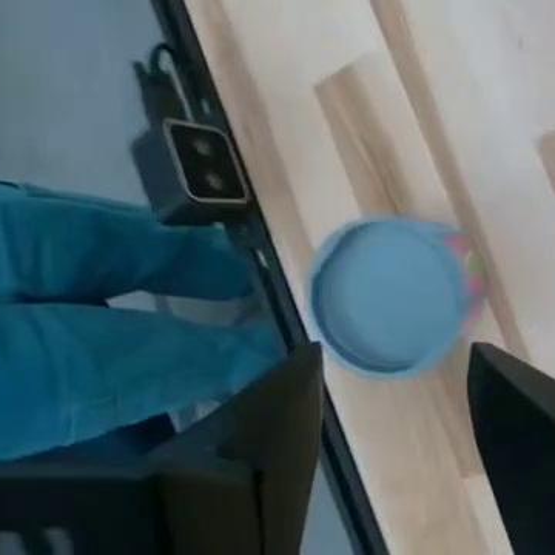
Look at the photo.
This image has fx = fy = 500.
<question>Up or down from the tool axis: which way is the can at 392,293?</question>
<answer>Down</answer>
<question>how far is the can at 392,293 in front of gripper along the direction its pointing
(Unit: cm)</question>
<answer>9.1 centimetres</answer>
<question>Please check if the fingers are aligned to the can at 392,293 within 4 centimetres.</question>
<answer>Yep</answer>
